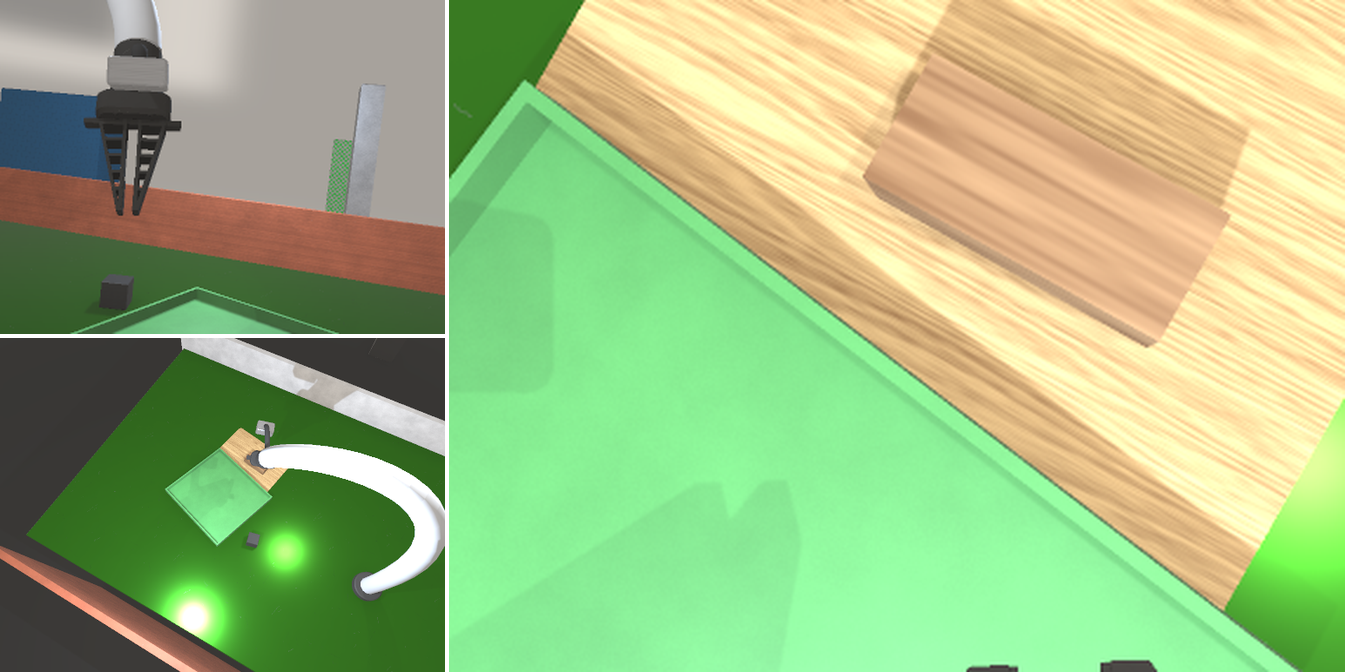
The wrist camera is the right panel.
Distance from camera: which is greater, the block at (x=1045, y=201) or the surface at (x=452, y=156)? Reply in plain English.

Probably the surface at (x=452, y=156).

How far away from the viewer does the tray at (x=650, y=592) sit? Reply in plain English.

It's roughly 283 millimetres from the lens.

Which one is less deep in the scene, the surface at (x=1167, y=258) or the surface at (x=575, y=384)? Reply in plain English.

The closer one is the surface at (x=1167, y=258).

In this picture, how far from the camera is the surface at (x=1230, y=579)? Reply in plain English.

Roughly 263 millimetres.

Would you say the surface at (x=1031, y=476) sits under 110 millimetres away from the camera? Reply YES or NO.

NO.

What's the distance to the surface at (x=1078, y=24) from the camera position? Reply in plain English.

It's 282 millimetres away.

